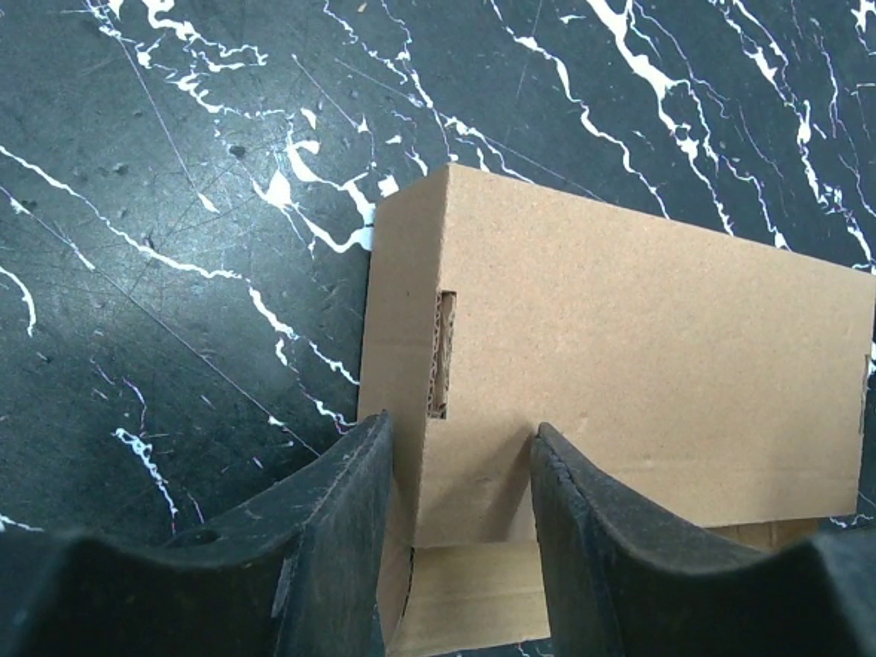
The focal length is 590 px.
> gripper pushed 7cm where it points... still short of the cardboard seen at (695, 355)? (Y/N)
N
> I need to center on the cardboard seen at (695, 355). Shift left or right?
right
